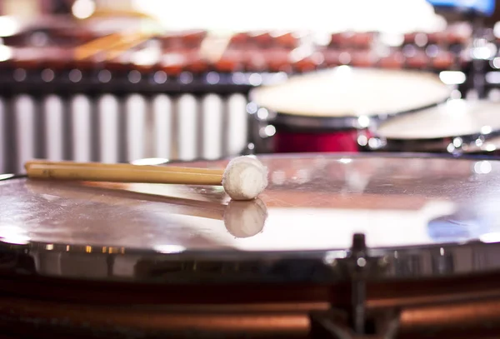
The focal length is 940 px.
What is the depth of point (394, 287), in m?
0.787
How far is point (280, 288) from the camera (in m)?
0.782
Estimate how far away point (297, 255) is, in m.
0.765
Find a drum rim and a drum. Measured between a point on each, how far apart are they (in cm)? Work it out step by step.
Drum rim: at (338, 119), depth ≈ 156.7 cm
Drum: at (336, 107), depth ≈ 168.4 cm
Offset in the image plane ≈ 2.9 cm
Depth offset = 168.4 − 156.7 = 11.7 cm
Straight-line distance = √(offset in the image plane² + depth offset²) = √(2.9² + 11.7²) = 12.1 cm
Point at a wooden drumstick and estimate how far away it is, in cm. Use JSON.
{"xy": [230, 178], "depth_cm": 91.6}
